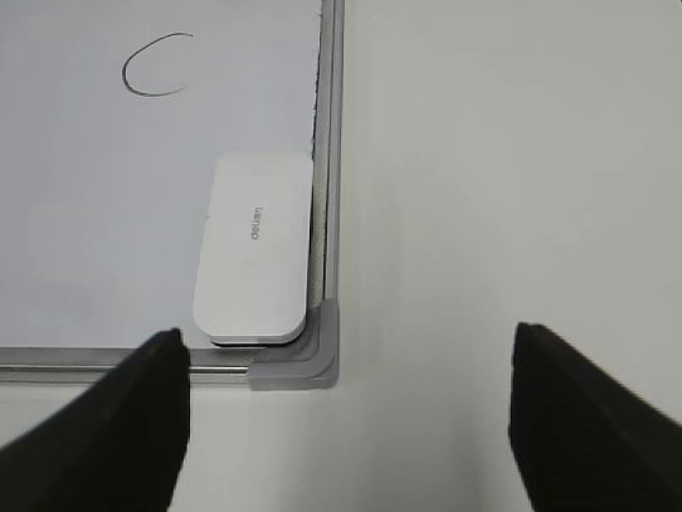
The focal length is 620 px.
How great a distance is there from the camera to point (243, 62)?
18.76 inches

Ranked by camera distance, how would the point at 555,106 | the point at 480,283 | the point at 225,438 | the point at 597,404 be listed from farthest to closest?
the point at 555,106
the point at 480,283
the point at 225,438
the point at 597,404

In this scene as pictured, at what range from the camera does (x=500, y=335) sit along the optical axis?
1.131 ft

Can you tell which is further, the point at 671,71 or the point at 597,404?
the point at 671,71

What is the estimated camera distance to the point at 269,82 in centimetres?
46.1

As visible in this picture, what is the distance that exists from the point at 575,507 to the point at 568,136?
0.377 metres

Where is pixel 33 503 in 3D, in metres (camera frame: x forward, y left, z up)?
(0.068, 0.033, -0.026)

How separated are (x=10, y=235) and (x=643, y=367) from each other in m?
0.376

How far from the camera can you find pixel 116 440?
8.7 centimetres

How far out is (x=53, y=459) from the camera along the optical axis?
0.077 m

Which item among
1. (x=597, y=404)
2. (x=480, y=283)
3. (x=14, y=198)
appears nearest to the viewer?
(x=597, y=404)

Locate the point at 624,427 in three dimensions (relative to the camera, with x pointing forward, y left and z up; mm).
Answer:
(83, -38, -23)

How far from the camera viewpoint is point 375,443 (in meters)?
0.315

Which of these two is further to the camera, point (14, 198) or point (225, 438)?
point (14, 198)

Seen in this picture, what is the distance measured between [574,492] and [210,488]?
24.7 cm

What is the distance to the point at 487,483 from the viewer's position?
0.302 meters

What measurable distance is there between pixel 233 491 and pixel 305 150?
0.720 feet

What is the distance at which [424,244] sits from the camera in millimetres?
381

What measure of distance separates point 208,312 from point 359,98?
0.212 m

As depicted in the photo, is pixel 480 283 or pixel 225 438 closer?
pixel 225 438

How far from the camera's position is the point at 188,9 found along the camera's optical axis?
0.518 meters

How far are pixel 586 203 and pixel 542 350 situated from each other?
12.51 inches

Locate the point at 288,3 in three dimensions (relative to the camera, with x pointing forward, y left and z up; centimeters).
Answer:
(51.9, 4.4, 21.3)
